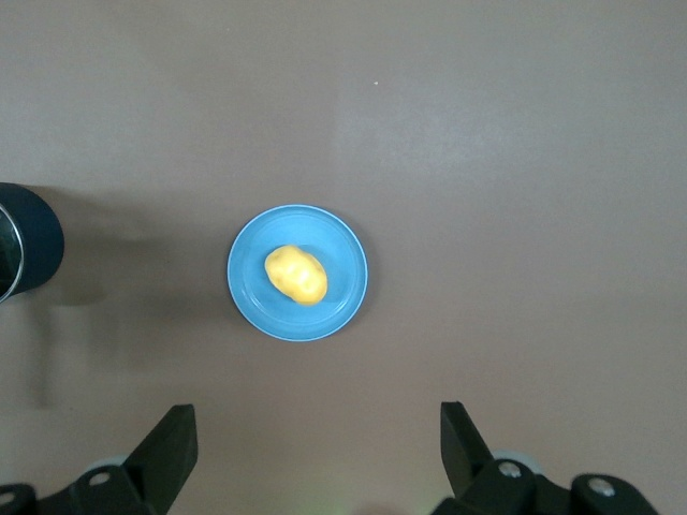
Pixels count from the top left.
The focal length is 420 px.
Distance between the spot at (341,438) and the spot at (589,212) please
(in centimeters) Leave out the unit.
50
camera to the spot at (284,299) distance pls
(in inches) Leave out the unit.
24
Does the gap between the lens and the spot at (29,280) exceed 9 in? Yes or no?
yes
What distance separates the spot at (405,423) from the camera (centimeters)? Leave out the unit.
64
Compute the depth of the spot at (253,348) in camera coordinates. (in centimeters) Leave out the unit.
63
